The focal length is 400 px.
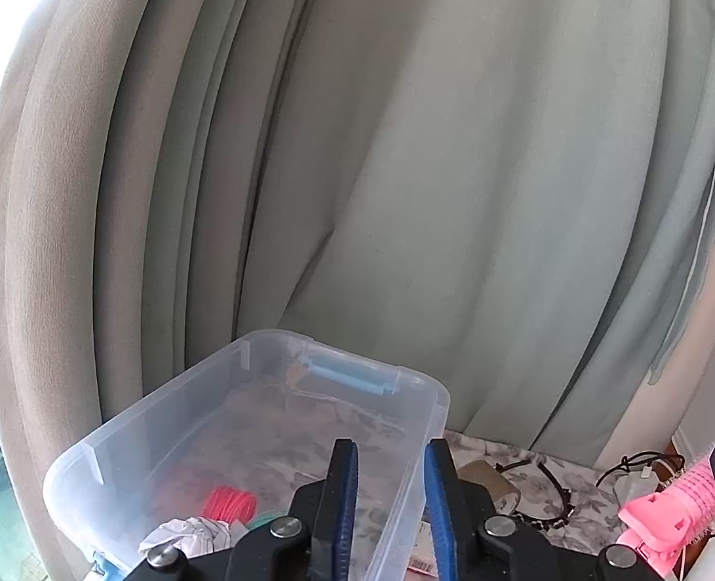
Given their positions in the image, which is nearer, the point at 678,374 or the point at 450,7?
the point at 450,7

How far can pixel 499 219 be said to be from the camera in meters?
0.46

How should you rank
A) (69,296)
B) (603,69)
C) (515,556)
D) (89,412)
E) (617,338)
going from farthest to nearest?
(617,338) → (603,69) → (89,412) → (69,296) → (515,556)

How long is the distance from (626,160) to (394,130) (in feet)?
0.90

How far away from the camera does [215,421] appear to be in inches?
13.49

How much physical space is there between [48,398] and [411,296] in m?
0.41

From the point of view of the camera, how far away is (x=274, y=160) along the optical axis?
49.0 centimetres

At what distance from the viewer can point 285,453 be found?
0.46m

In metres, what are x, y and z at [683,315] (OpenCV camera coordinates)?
(0.402, 0.015, 0.377)

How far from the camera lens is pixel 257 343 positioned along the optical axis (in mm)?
394

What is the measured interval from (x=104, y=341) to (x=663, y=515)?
1.247 ft

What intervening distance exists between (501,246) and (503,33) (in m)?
0.27

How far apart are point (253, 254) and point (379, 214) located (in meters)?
0.18

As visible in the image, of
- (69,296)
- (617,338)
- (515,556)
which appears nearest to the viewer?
(515,556)

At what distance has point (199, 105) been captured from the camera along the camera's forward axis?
1.177ft

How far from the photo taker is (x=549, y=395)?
489 millimetres

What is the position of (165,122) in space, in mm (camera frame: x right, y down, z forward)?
(-156, -140, 280)

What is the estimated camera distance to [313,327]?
1.836ft

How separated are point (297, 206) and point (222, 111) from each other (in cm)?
15.8

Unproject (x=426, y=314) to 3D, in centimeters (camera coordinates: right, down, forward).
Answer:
(8.7, 3.0, 50.4)

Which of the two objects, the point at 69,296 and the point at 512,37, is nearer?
the point at 69,296

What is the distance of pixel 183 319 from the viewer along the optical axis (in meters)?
0.49

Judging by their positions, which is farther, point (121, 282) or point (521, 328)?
point (521, 328)
